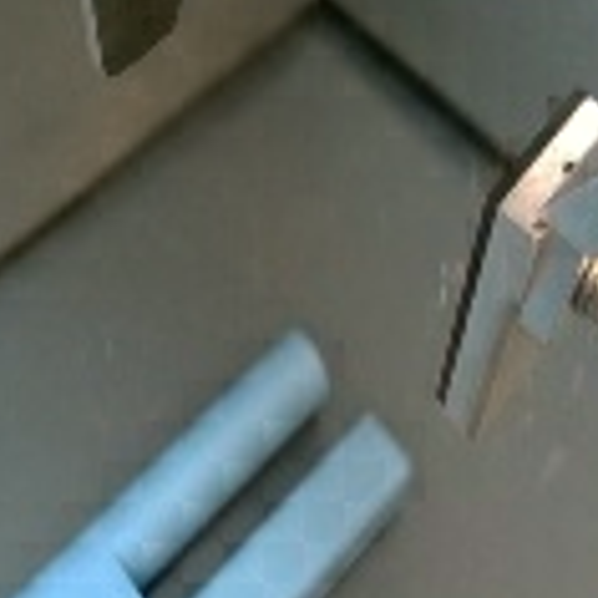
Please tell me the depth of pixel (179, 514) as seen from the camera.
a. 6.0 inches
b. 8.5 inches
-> b.
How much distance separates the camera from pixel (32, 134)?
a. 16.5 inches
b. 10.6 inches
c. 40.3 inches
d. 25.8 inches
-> b.
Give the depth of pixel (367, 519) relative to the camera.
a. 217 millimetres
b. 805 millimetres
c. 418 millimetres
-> a.
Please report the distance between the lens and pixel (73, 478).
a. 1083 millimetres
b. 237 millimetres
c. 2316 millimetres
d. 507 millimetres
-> b.
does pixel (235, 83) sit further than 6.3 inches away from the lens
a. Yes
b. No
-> a.
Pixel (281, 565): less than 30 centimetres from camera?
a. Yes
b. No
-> a.
